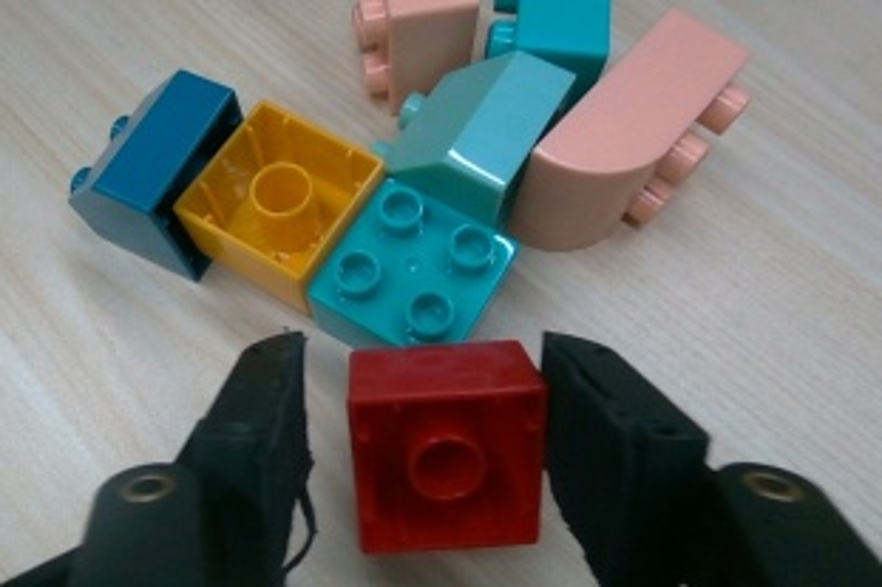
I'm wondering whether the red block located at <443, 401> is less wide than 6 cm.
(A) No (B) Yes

(B)

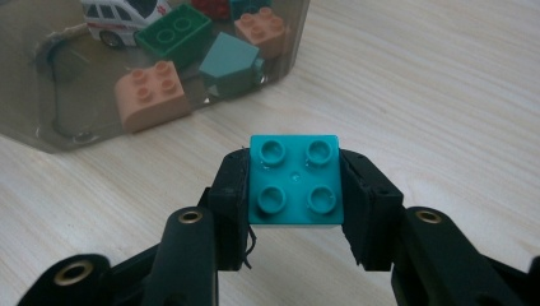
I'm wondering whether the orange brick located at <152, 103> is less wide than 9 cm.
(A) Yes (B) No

(A)

